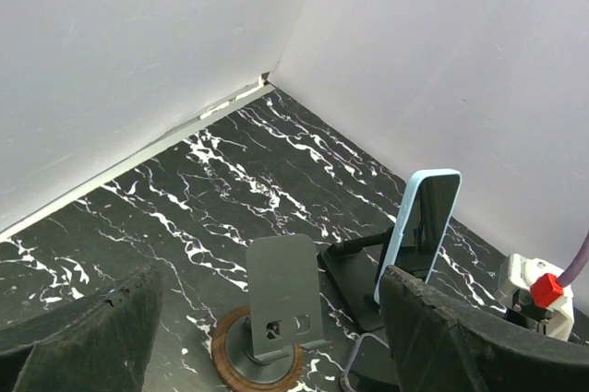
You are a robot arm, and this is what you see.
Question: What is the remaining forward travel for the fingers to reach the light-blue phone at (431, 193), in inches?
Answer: 7.4in

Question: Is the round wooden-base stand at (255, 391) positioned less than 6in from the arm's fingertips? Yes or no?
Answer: No

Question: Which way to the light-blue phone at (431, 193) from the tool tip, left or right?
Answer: Right

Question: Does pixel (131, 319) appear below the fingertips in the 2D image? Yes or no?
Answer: Yes

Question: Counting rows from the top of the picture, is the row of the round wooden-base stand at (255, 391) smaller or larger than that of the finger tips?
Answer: Larger

